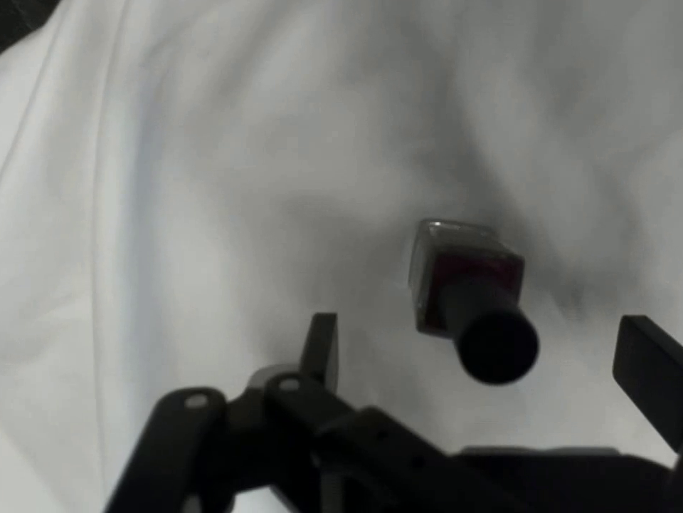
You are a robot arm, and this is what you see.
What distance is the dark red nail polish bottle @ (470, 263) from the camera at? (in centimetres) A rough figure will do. Around 14 centimetres.
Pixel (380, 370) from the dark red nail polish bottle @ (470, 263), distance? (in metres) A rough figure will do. It's about 0.07 metres.
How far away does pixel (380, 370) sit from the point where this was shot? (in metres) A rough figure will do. Estimated at 0.19 metres.
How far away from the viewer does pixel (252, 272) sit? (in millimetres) 189 millimetres, roughly.
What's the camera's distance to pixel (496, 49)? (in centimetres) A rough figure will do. I'd estimate 16 centimetres.
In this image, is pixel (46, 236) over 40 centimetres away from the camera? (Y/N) N
